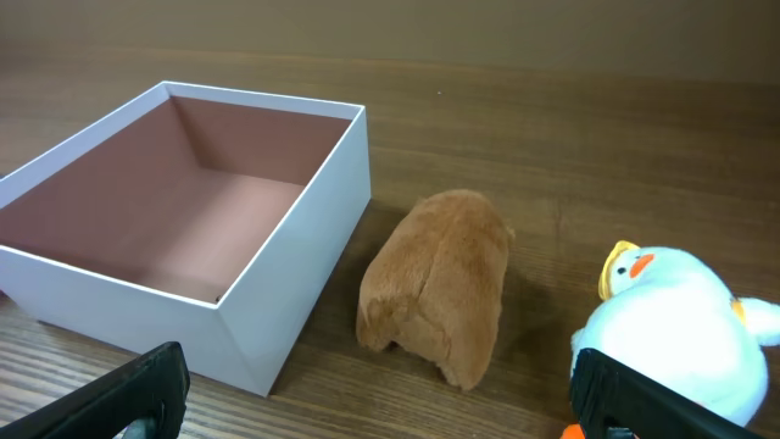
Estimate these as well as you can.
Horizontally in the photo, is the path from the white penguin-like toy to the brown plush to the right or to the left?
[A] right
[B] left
B
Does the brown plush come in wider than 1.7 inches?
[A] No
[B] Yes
B
